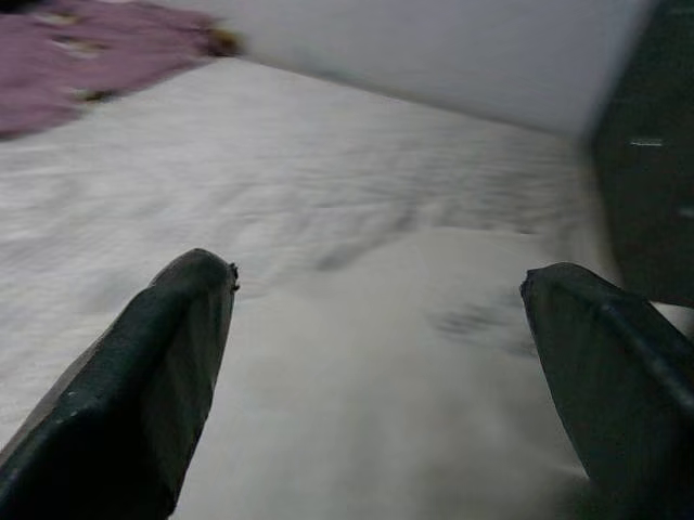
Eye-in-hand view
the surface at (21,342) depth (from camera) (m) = 0.49
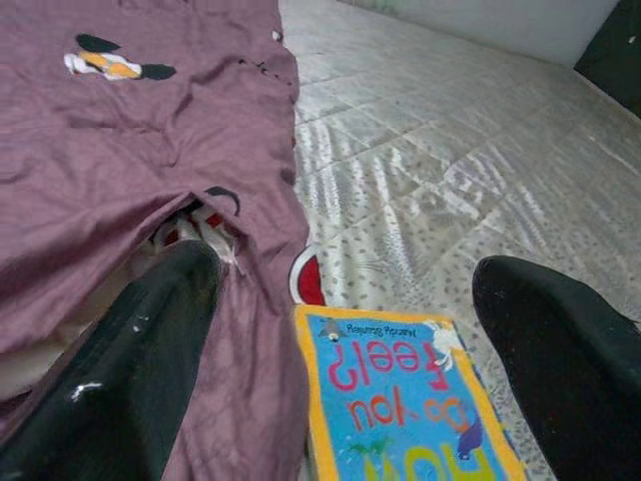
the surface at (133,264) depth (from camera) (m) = 0.25
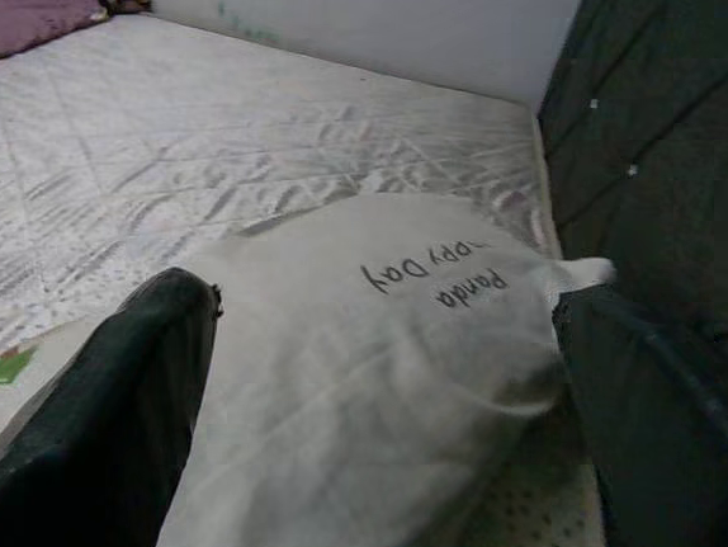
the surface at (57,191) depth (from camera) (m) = 0.71
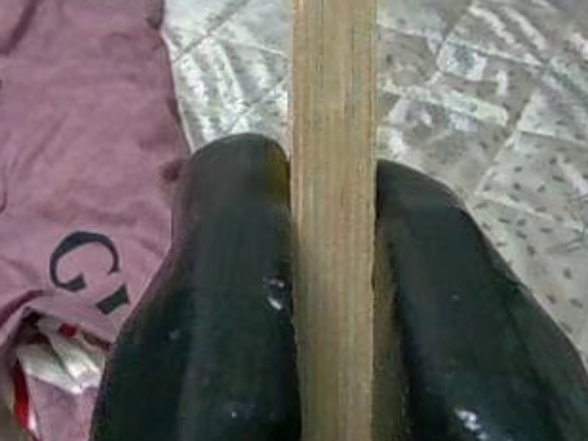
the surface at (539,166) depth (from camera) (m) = 0.59
